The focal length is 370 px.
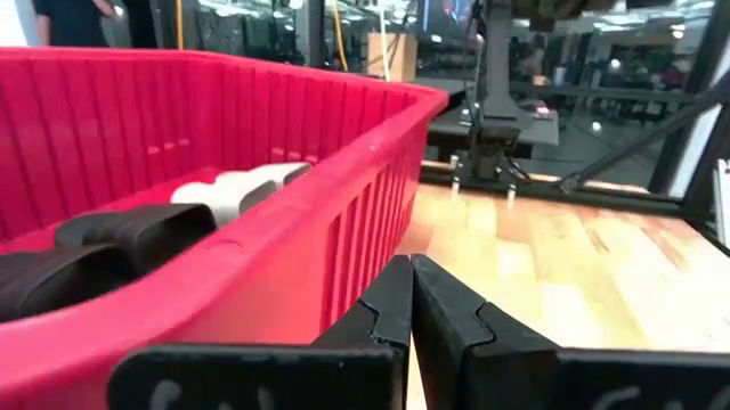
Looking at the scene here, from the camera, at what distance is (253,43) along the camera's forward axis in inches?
152.18

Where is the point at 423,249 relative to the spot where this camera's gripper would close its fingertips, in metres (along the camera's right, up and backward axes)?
(0.067, -0.039, -0.409)

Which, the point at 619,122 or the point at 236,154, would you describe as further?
the point at 619,122

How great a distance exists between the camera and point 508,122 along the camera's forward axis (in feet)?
2.224

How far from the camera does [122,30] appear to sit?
382.9 cm

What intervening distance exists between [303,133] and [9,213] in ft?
1.271

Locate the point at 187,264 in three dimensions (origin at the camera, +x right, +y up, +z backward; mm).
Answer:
(-41, -13, -83)

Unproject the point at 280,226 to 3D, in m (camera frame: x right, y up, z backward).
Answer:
(-0.025, -0.005, -0.106)

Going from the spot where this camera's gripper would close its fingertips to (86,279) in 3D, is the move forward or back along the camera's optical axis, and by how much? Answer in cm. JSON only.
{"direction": "forward", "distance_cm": 20.6}

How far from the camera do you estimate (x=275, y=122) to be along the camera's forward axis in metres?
0.637

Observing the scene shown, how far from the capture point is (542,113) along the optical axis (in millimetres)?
1329

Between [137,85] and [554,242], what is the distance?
659 millimetres

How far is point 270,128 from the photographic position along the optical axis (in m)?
0.642

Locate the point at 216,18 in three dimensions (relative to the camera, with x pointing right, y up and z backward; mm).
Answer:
(-1617, 2020, -3883)

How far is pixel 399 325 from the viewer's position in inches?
2.60

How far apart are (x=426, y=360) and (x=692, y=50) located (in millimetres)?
4379

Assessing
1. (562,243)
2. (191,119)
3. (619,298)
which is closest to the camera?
(619,298)

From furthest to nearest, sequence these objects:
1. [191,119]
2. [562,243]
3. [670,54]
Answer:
[670,54], [191,119], [562,243]

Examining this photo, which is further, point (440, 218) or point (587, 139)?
point (587, 139)

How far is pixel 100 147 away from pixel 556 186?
0.772 m

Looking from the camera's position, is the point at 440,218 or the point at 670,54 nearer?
the point at 440,218

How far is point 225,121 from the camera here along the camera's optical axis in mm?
668

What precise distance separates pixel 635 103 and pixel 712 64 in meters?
0.554

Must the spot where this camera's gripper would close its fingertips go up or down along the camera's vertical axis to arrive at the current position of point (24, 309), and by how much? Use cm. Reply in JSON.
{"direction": "down", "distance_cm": 5.6}

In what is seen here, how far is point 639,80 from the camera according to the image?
334.6 cm

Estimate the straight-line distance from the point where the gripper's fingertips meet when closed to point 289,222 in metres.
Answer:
0.037

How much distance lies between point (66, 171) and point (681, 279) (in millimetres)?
798
